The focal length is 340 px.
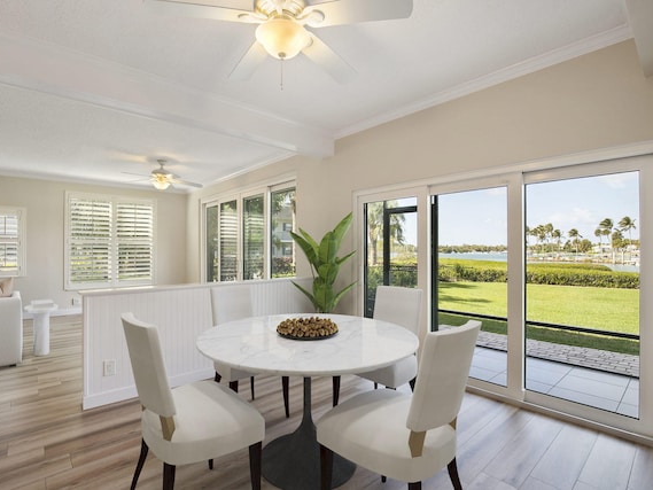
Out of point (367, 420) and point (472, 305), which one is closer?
point (367, 420)

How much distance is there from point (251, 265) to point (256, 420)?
14.2ft

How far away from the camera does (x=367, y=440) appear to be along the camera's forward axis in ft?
4.74

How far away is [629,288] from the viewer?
2.39 metres

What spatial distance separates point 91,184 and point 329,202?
522cm

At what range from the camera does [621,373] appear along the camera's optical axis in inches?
100.0

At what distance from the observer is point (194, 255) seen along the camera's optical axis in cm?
745

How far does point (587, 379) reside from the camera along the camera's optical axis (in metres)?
2.73

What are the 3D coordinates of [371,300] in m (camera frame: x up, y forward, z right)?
(-0.62, 3.91, 0.51)

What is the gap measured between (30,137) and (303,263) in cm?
361

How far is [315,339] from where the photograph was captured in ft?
6.38

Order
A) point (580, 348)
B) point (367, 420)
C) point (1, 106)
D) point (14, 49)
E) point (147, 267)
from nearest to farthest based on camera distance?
point (367, 420), point (14, 49), point (580, 348), point (1, 106), point (147, 267)

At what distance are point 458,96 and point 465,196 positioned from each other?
0.88 m

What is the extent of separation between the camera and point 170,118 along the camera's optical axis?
2.97 metres

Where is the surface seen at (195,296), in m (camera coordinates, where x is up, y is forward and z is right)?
(-0.51, 3.36, -1.28)

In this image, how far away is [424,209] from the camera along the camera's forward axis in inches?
132

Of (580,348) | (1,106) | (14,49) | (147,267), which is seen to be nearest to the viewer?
(14,49)

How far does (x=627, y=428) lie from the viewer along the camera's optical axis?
2.31 meters

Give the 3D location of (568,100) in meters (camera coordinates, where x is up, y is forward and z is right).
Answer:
(1.03, 2.48, 1.73)

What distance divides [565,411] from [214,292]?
279 centimetres

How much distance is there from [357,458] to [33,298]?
23.2ft

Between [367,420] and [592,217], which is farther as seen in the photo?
[592,217]
